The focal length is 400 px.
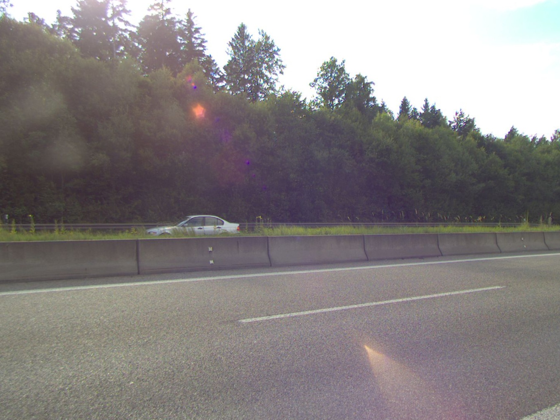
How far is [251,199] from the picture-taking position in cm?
3619

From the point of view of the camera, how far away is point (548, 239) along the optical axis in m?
18.5

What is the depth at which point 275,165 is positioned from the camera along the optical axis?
3762 cm

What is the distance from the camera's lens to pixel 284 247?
11.6 meters

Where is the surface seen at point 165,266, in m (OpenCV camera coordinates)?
(-2.77, 1.33, 9.79)

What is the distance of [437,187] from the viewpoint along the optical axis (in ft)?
158

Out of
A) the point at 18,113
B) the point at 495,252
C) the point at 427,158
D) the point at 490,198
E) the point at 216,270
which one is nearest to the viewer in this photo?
the point at 216,270

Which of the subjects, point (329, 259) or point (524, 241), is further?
point (524, 241)

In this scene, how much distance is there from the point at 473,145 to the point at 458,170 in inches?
320

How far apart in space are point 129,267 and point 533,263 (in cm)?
1099

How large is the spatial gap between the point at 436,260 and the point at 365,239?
2.23 meters

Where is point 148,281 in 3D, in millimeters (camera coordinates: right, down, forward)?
(-2670, 1399, 8205)

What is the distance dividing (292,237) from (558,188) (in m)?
61.4

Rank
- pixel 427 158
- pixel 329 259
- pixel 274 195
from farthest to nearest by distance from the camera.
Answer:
pixel 427 158 > pixel 274 195 > pixel 329 259

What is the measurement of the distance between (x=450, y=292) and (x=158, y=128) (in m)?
27.6

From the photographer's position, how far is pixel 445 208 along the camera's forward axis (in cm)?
4696

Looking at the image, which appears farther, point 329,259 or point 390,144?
point 390,144

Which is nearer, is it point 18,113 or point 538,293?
point 538,293

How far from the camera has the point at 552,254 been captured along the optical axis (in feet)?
48.2

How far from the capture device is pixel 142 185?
31600 mm

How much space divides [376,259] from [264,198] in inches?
908

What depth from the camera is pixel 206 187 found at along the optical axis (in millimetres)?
34776

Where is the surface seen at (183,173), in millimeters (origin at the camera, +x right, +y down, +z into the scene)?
(-7764, -2855, 32457)
